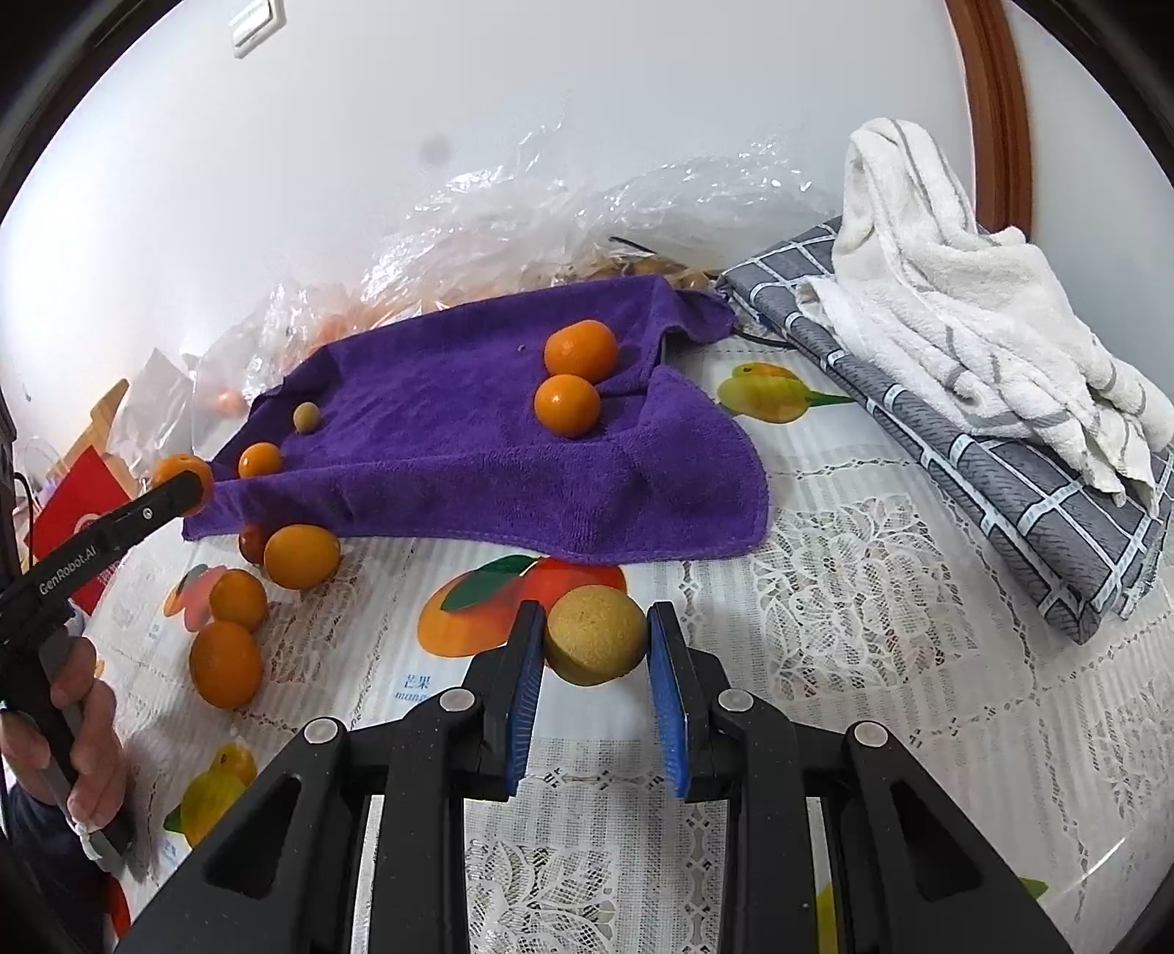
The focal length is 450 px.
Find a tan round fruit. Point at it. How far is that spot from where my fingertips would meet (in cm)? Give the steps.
Where the fingertips would meet: pixel (599, 624), depth ≈ 12.9 cm
Tan round fruit: pixel (596, 634), depth ≈ 10.3 cm
Ahead = object depth - fingertip depth = 10.3 - 12.9 = -2.6 cm
Right of the fingertips ≈ -0.1 cm
Down from the fingertips ≈ -0.5 cm
Total distance = √(ahead² + right² + down²) = √((-2.6)² + (-0.1)² + (-0.5)²) = 2.6 cm
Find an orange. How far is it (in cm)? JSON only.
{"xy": [585, 349], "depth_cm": 23.8}
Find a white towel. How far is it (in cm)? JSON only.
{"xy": [963, 316], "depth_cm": 14.3}
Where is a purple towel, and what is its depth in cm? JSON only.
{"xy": [430, 442], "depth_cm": 25.3}
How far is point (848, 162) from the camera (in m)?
0.228
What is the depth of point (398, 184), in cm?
36.5
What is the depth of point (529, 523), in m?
0.177
